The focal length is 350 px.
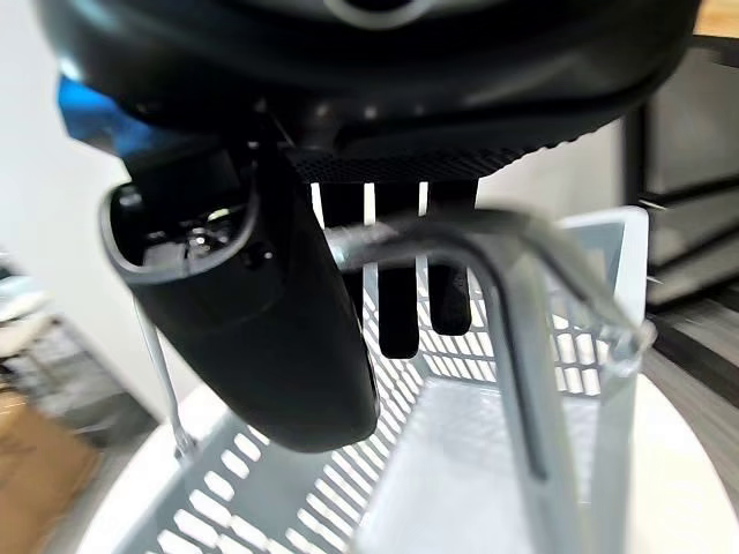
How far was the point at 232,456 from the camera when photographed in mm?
266

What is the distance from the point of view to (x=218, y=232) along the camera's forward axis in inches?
2.12

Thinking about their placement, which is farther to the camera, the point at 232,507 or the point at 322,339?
the point at 232,507

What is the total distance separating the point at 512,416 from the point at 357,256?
0.065m

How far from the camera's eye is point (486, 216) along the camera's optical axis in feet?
0.296

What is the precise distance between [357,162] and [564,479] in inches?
4.95

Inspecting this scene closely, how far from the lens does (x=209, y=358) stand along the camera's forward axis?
0.196ft

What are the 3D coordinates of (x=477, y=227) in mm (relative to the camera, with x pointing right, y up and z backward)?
(27, 15, -87)

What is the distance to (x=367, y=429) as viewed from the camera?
0.277 ft

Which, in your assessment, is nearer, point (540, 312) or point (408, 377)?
point (540, 312)

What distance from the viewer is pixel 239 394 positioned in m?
0.066

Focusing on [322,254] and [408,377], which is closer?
[322,254]

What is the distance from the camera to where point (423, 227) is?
89mm

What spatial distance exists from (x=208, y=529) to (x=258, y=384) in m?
0.252

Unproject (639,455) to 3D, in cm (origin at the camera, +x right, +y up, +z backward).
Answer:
(25.5, -15.8, -32.9)

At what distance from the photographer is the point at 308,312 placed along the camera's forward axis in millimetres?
61

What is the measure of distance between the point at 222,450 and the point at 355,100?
27.9 centimetres

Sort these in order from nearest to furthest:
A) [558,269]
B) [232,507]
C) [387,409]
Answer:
[558,269] → [232,507] → [387,409]

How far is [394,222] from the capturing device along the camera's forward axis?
0.297 feet

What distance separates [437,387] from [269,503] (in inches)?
9.83

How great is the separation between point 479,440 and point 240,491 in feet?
0.810

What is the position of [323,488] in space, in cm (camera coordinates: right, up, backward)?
(-4.0, -18.1, -31.5)

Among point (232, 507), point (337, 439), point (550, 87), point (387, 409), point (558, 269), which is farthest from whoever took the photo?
point (387, 409)
